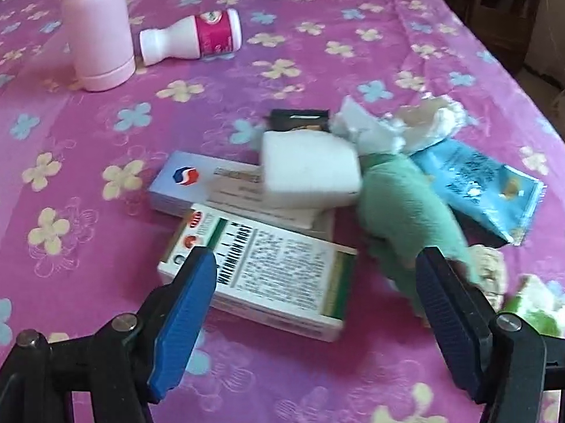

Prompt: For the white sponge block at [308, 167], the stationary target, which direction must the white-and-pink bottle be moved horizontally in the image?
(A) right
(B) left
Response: (A)

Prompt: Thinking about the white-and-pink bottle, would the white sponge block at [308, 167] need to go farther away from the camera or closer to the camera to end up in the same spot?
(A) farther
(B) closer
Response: (A)

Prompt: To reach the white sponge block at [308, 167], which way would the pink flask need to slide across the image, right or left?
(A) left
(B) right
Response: (B)

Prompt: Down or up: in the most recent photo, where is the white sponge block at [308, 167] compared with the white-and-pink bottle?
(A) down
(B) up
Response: (A)

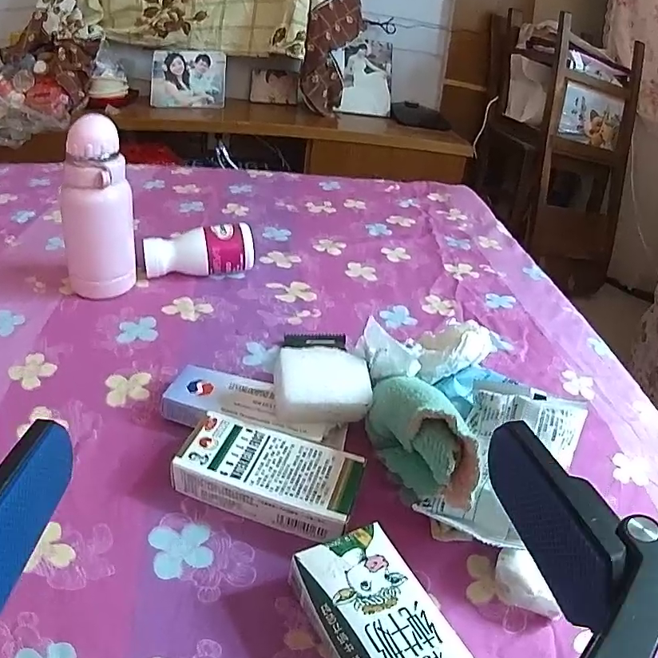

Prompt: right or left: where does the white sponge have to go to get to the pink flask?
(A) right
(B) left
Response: (B)

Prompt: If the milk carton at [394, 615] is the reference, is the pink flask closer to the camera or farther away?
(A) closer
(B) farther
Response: (B)

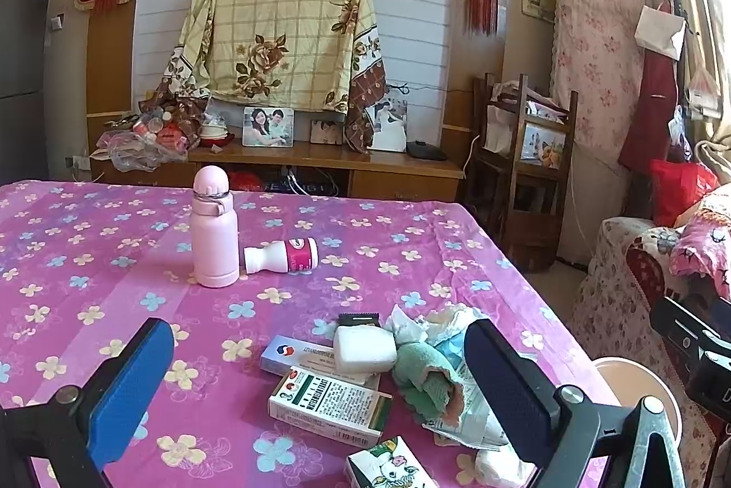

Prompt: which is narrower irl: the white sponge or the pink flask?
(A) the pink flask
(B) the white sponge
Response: (B)

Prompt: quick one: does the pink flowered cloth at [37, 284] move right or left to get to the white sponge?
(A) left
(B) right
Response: (B)

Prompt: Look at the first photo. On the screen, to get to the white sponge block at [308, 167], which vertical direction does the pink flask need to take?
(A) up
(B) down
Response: (B)

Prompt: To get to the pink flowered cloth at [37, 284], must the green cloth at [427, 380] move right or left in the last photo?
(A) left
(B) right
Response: (A)

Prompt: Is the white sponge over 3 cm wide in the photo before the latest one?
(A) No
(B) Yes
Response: (B)

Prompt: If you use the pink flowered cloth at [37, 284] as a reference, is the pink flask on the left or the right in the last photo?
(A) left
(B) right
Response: (B)

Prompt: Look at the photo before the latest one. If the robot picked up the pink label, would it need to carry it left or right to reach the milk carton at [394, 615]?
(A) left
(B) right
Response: (B)

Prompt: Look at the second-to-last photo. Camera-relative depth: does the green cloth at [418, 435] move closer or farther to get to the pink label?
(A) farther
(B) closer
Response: (A)

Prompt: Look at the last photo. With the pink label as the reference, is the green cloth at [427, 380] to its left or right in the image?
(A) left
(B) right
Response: (B)

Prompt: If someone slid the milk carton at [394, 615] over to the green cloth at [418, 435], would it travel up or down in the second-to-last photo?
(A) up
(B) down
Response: (A)

